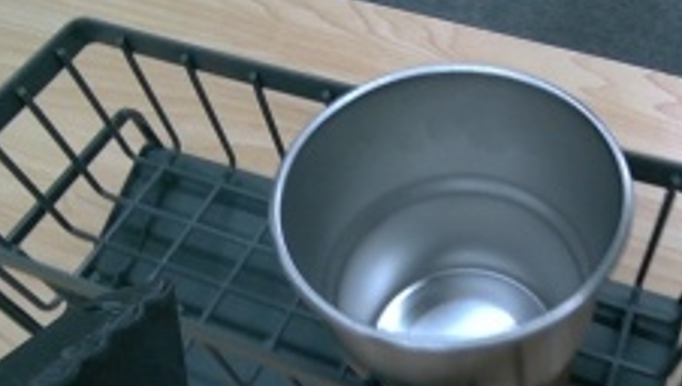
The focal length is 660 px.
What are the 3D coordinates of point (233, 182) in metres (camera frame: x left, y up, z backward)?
(0.042, 0.004, -0.281)

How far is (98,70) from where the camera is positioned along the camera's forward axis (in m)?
0.410

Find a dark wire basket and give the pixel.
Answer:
(7, 152)

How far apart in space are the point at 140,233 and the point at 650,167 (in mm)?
199

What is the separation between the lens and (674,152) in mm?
296

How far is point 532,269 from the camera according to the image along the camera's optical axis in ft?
0.635

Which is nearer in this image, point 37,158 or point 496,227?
point 496,227

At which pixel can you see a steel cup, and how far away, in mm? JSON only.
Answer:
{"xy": [457, 236], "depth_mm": 201}

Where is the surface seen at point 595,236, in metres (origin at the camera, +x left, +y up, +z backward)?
(-0.064, -0.011, -0.158)

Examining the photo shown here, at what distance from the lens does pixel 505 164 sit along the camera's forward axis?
17.9cm

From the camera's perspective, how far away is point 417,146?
18.4 centimetres

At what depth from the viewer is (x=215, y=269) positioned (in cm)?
26.4

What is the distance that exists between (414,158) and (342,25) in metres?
0.230

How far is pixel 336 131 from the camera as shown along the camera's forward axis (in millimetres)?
172

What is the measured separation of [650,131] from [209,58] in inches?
8.19

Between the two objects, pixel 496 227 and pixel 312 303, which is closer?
pixel 312 303

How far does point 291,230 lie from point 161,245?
0.442 feet

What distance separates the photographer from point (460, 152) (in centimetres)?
18.3

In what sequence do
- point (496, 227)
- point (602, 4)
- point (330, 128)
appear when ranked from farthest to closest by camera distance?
1. point (602, 4)
2. point (496, 227)
3. point (330, 128)
